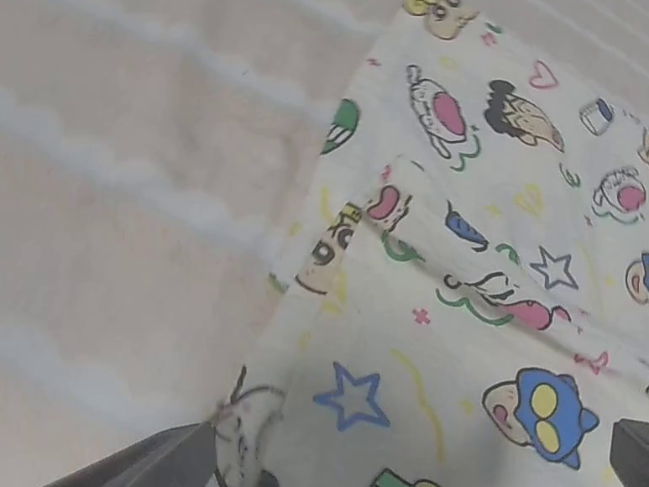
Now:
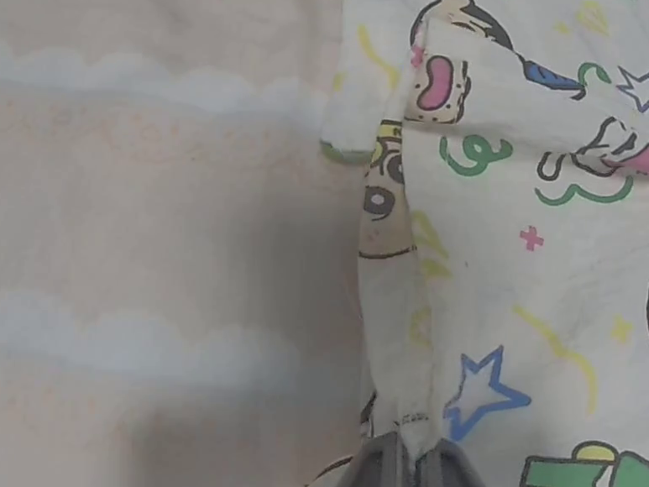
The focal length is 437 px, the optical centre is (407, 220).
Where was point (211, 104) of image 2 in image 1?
[197, 222]
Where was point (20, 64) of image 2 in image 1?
[64, 142]
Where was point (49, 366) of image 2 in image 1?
[29, 380]
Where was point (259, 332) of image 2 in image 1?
[185, 402]
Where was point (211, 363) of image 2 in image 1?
[146, 414]
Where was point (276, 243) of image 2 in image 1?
[215, 341]
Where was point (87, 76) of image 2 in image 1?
[112, 171]
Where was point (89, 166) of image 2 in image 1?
[96, 244]
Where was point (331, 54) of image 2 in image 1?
[297, 203]
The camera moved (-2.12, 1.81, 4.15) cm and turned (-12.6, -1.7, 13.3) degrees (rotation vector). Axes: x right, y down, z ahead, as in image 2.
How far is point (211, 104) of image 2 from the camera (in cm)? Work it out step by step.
In image 1: (197, 222)
Lens distortion: too large to triangulate
Depth by eye ≈ 12.1 cm
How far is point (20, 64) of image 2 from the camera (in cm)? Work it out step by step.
In image 1: (64, 142)
Lens distortion: too large to triangulate
Depth by eye ≈ 10.7 cm
